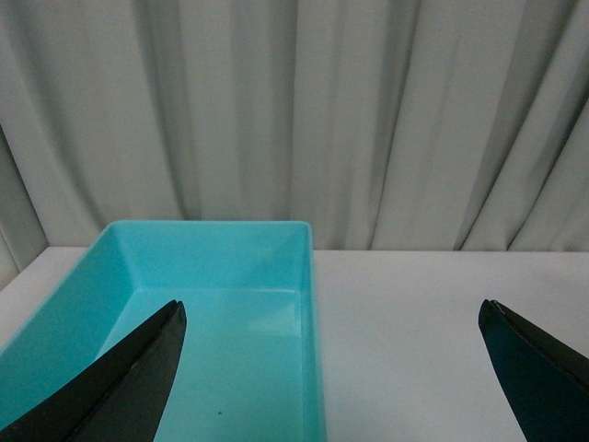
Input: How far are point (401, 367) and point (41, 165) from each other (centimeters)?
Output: 52.1 cm
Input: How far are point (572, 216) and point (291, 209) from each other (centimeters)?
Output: 41.5 cm
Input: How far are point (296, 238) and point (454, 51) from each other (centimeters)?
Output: 27.4 cm
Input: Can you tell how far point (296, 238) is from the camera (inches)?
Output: 17.8 in
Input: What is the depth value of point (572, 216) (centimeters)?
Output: 53.6 cm
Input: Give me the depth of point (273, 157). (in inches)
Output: 19.1 in
